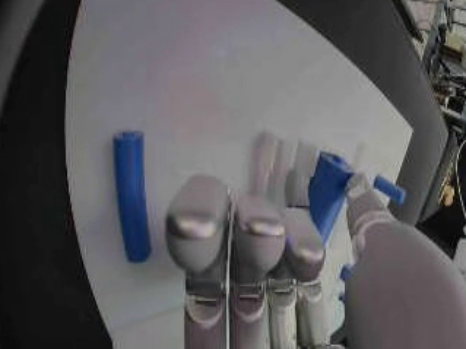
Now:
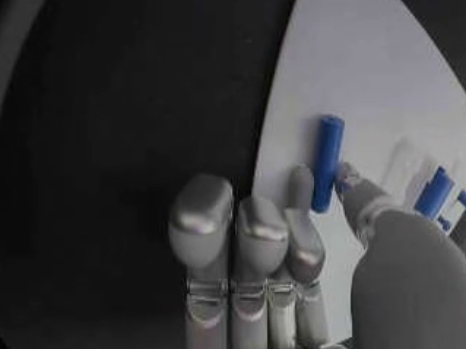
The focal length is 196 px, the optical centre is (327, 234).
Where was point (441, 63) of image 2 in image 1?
[304, 28]
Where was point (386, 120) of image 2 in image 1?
[230, 113]
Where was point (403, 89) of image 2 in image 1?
[247, 69]
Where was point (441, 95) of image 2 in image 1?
[313, 67]
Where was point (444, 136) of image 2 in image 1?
[331, 117]
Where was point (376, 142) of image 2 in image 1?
[222, 144]
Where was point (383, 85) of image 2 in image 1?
[213, 71]
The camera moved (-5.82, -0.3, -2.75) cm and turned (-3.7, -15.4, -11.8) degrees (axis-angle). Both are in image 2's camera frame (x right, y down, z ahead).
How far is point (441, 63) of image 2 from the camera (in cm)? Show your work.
Match in image 1: (304, 28)
Lens distortion: too large to triangulate
Depth ≈ 12.0 cm
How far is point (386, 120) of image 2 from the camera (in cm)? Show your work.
Match in image 1: (230, 113)
Lens distortion: too large to triangulate
Depth ≈ 12.9 cm
